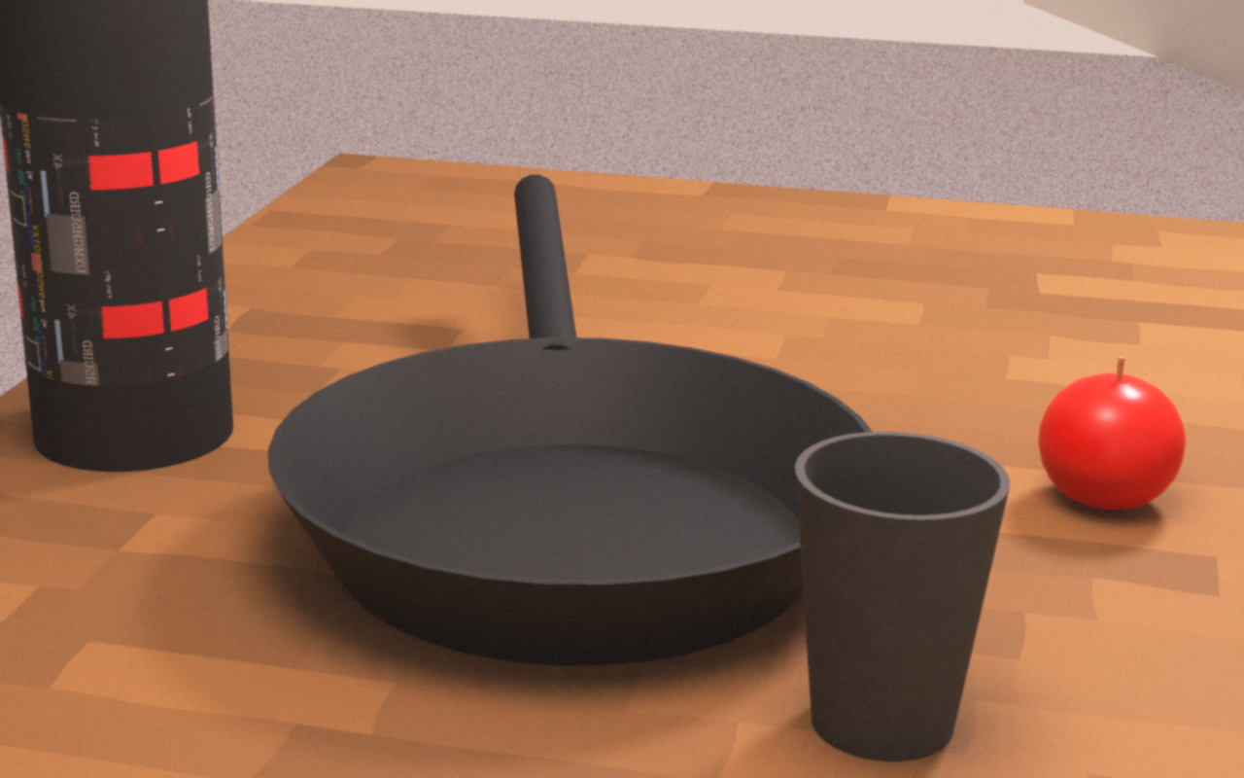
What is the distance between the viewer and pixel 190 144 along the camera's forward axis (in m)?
0.804

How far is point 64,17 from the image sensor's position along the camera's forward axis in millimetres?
762

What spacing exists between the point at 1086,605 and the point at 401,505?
0.277 metres

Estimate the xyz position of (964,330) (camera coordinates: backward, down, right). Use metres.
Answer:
(-1.024, -0.031, 0.181)

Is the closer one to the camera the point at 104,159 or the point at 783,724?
the point at 783,724

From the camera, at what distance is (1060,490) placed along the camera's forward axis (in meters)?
0.818

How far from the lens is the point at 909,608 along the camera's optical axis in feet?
1.987

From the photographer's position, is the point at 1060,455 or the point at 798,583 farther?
the point at 1060,455

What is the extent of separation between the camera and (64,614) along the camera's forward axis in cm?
71.7

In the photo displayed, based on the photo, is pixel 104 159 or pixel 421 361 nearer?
pixel 104 159

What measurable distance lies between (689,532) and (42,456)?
0.955ft

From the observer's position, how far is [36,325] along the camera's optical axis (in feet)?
2.696

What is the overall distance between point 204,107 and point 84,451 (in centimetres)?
15.7

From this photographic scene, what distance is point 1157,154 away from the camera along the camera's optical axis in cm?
399.9

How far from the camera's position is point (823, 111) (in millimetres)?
4292

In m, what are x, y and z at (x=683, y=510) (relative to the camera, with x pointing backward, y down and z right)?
(-0.801, 0.050, 0.026)

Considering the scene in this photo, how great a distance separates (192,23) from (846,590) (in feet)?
1.225
